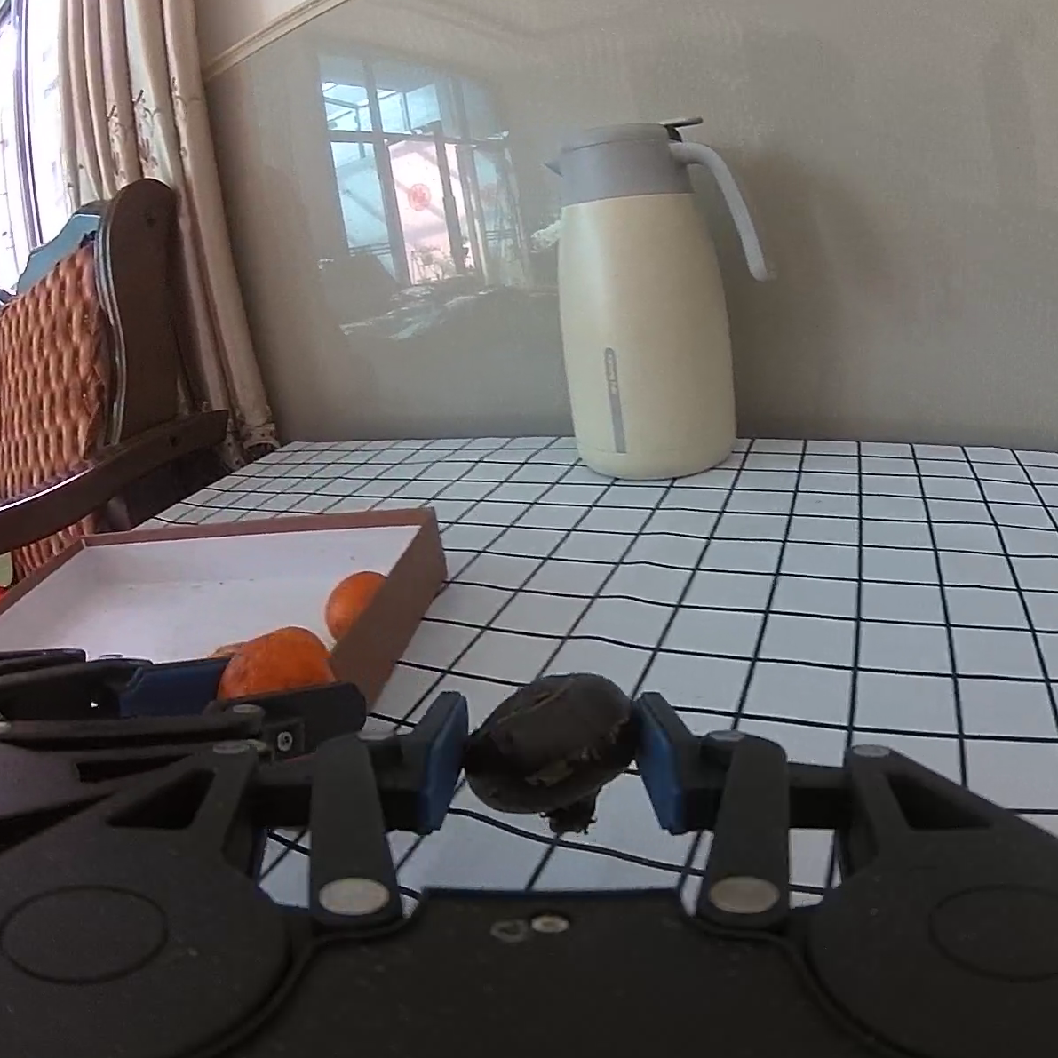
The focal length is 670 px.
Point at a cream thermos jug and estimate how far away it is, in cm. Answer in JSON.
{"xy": [639, 274], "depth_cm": 43.9}
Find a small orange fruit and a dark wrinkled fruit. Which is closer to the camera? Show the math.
Small orange fruit: pixel (283, 659), depth: about 18.4 cm
Dark wrinkled fruit: pixel (560, 739), depth: about 12.5 cm
Comparison: 12.5 < 18.4
Answer: dark wrinkled fruit
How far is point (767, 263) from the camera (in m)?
0.42
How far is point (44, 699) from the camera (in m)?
0.14
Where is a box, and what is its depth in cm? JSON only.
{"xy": [179, 591], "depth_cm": 43.7}
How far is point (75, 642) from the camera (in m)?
0.39
